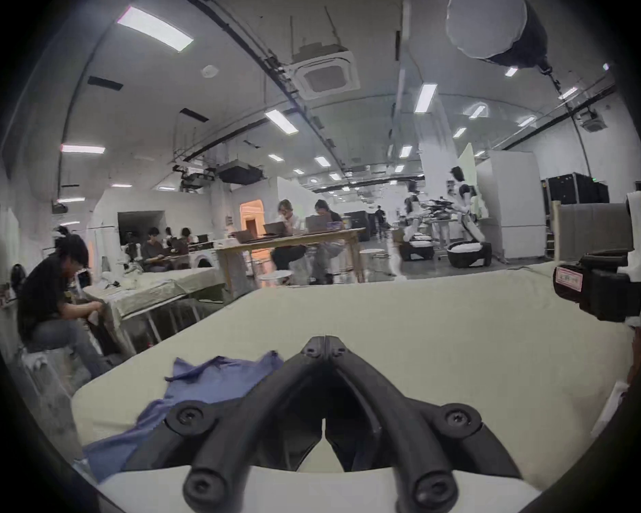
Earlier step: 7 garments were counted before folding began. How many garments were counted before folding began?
7 garments

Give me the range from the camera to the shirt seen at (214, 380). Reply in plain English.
It's 0.35 m away.

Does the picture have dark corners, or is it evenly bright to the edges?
The corners are dark, with a rounded black border from the wide-angle lens.

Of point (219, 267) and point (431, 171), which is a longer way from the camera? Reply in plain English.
The more distant is point (431, 171).

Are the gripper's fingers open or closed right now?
The gripper looks closed, with its fingertips meeting.

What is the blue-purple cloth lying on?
the pale covered table

